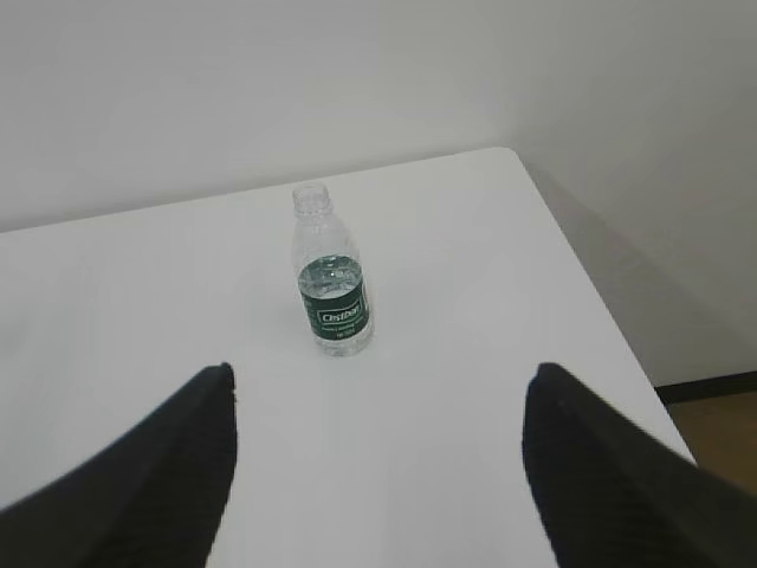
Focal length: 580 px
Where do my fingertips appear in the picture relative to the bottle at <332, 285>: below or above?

below

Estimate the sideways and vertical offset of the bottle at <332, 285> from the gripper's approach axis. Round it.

left 3 centimetres, then down 15 centimetres

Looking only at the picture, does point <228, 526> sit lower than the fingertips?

yes

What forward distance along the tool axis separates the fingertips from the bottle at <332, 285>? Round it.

roughly 34 centimetres

